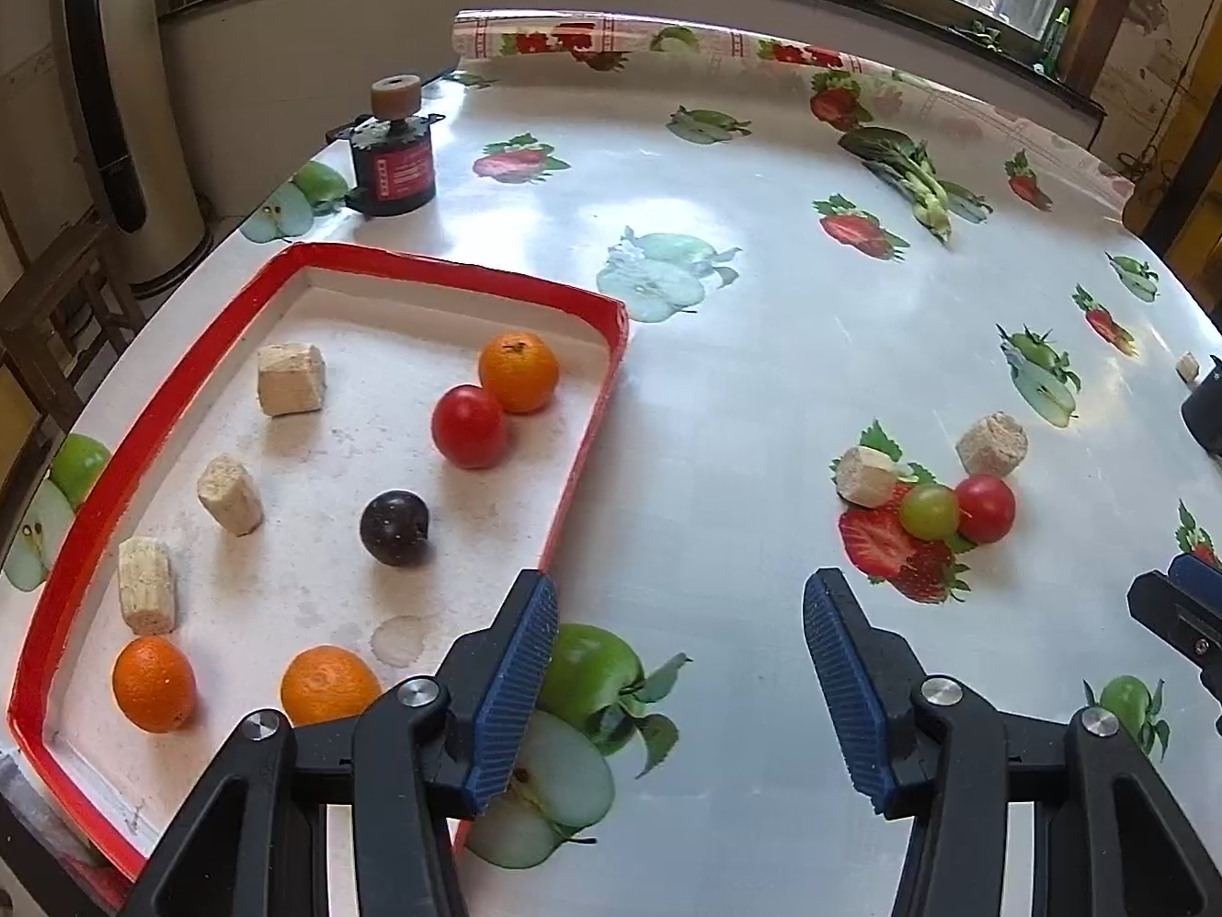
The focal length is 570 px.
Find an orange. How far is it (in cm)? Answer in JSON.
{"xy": [515, 365], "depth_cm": 22.4}
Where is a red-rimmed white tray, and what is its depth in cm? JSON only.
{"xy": [397, 327], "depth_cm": 26.3}
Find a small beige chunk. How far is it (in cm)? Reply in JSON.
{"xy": [291, 369], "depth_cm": 20.5}
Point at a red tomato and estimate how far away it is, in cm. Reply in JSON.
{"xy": [469, 427], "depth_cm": 20.3}
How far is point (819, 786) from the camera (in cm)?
16.7
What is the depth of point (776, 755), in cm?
17.3
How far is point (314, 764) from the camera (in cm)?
6.1
